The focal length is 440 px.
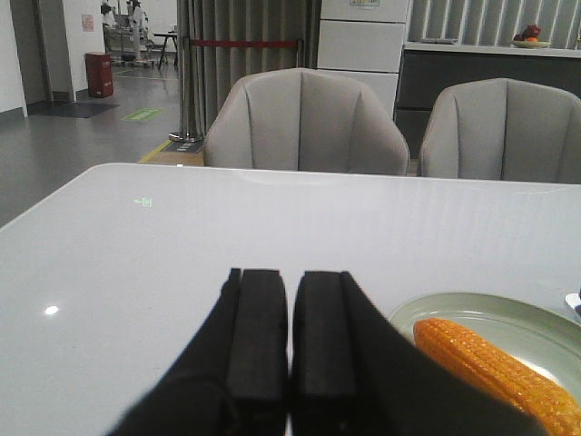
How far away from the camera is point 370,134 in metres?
1.078

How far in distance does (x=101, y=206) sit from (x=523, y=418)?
2.230ft

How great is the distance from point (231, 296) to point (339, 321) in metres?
0.025

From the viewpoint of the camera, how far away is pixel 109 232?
59.0 centimetres

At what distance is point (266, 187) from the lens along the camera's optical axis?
2.566 ft

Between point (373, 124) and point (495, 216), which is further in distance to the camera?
point (373, 124)

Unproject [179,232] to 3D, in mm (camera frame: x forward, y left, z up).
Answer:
(600, 151, -46)

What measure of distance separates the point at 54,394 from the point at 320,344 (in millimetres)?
331

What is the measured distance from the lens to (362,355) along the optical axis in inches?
3.07

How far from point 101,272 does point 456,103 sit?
0.947 m

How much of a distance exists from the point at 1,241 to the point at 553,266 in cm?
68.3

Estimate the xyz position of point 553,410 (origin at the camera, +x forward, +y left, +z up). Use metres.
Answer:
(0.287, -0.168, -0.136)

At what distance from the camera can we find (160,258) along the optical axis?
1.749ft

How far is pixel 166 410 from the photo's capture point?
63 millimetres

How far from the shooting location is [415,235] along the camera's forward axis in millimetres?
623

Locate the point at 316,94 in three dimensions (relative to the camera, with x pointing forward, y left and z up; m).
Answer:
(1.131, -0.064, 0.264)

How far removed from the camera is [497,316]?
0.430 metres

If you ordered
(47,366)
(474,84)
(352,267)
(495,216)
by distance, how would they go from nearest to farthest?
(47,366) → (352,267) → (495,216) → (474,84)

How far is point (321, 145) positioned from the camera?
1132mm

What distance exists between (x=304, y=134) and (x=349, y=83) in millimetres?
173

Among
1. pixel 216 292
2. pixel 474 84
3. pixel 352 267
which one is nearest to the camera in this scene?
pixel 216 292

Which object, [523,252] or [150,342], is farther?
[523,252]

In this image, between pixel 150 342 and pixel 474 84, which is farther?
pixel 474 84
